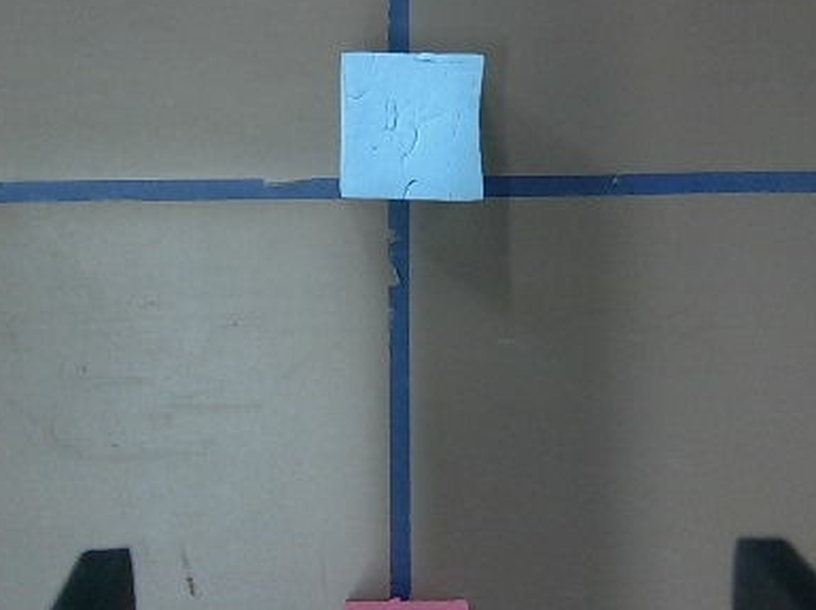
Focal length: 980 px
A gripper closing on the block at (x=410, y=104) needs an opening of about 0.055 m.
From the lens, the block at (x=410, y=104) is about 0.399 m away.
